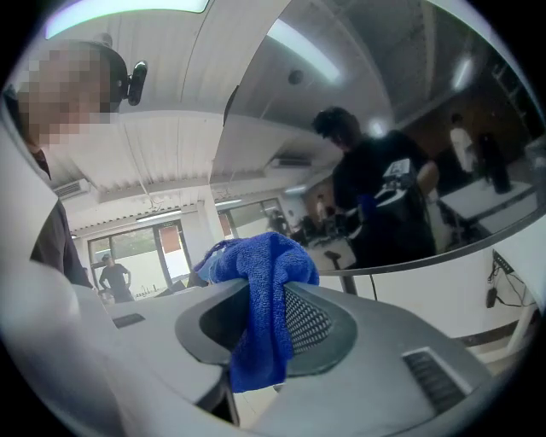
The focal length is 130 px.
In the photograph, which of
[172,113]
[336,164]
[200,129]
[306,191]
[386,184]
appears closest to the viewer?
[386,184]

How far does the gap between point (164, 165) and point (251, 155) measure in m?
2.792

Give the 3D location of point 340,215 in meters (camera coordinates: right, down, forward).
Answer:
(0.128, -0.002, 0.219)

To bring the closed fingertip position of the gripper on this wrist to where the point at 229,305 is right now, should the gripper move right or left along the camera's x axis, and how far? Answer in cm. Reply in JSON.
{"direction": "left", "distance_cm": 2.0}

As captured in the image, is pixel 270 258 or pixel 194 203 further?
pixel 194 203

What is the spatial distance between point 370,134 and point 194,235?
451.1 cm

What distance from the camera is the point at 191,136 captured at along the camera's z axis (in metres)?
1.841

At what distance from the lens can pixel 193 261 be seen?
11.705 ft

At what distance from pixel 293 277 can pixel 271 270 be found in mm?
21

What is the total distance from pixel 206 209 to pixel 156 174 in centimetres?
188.2

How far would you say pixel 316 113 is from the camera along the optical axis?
0.670 feet

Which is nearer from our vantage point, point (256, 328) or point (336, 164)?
point (256, 328)

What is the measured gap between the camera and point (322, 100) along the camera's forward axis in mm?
184

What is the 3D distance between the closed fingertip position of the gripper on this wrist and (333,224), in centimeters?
18.5

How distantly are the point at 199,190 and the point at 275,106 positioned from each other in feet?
11.842

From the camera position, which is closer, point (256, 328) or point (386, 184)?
point (256, 328)

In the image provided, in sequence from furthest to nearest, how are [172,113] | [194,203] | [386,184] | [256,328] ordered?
[194,203]
[172,113]
[386,184]
[256,328]

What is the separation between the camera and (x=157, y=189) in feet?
7.758

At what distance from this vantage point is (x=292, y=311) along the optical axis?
8.6 cm

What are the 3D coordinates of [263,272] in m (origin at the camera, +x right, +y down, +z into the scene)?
(-0.006, 0.044, 0.096)

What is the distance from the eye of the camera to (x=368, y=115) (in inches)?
5.42

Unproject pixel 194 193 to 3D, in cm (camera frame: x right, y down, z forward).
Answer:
(-214.9, -65.8, 329.6)

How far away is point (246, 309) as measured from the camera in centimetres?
9.1

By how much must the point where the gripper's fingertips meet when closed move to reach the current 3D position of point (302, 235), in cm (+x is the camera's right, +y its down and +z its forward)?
(8.4, -0.9, 19.9)

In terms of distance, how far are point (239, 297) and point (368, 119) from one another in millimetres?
273

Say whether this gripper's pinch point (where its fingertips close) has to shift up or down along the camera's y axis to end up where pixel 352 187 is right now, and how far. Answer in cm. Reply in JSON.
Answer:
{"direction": "up", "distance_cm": 10.2}

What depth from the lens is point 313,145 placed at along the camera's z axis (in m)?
0.232
